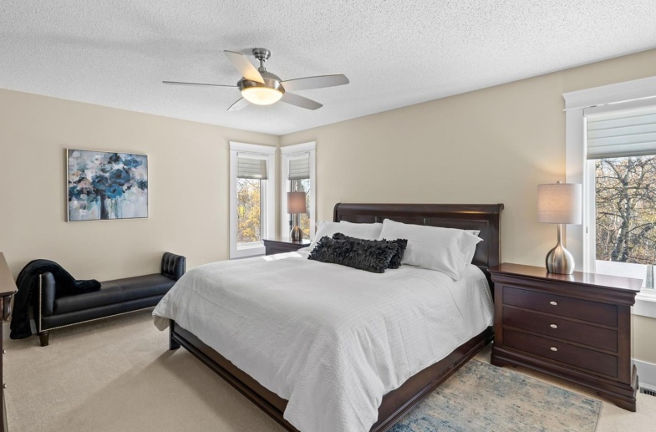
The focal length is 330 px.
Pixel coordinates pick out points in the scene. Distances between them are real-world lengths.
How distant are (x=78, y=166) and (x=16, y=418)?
2695 millimetres

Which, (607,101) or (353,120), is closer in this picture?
(607,101)

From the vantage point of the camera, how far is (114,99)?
379 cm

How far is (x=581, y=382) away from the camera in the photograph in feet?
7.96

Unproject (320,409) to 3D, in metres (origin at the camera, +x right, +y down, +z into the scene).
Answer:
(-0.04, 0.95, 1.63)

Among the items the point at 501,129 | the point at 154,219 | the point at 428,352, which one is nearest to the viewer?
the point at 428,352

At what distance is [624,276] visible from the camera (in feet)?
8.84

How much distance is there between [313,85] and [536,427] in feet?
9.09

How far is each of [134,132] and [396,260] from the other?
369cm

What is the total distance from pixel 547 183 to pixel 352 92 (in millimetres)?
2122

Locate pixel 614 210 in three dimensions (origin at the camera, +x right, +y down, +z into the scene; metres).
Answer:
(2.45, -0.04, 2.82)

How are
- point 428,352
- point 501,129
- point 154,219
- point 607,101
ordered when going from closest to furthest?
point 428,352
point 607,101
point 501,129
point 154,219

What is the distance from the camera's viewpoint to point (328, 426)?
1.58m

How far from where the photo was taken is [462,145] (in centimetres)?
362

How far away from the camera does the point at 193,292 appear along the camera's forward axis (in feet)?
9.28

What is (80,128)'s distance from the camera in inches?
153

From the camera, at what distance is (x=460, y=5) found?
2022 mm

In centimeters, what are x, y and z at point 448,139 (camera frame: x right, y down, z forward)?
(136, -87, 373)

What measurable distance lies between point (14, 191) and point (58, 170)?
446mm

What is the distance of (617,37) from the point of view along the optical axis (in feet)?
7.82

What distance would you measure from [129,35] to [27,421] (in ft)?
8.75

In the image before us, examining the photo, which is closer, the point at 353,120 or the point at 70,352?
the point at 70,352

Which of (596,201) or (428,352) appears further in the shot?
(596,201)
